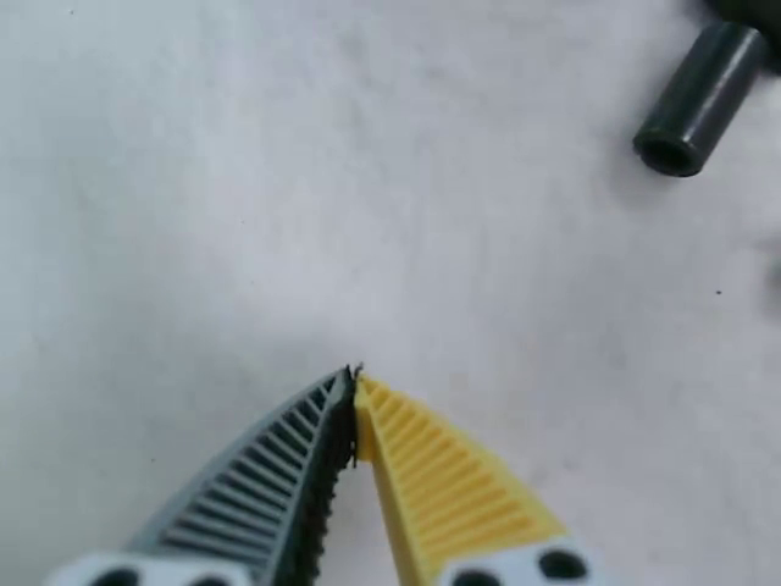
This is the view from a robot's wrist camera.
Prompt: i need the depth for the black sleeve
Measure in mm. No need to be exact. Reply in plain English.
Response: The depth of the black sleeve is 131 millimetres.

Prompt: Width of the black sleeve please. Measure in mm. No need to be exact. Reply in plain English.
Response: The black sleeve has a width of 17 millimetres.

